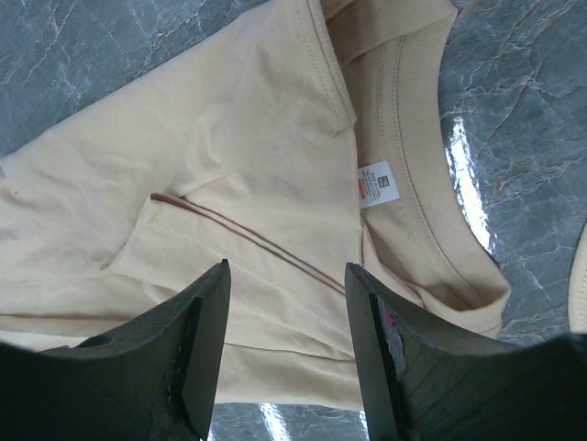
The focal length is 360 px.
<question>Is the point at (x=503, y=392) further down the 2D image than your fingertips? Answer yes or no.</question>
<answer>Yes.</answer>
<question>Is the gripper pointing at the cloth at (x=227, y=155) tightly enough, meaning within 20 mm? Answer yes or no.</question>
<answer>No.</answer>
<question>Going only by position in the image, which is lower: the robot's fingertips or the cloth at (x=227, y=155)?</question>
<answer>The robot's fingertips.</answer>
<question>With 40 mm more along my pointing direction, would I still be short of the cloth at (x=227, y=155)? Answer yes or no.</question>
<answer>Yes.</answer>
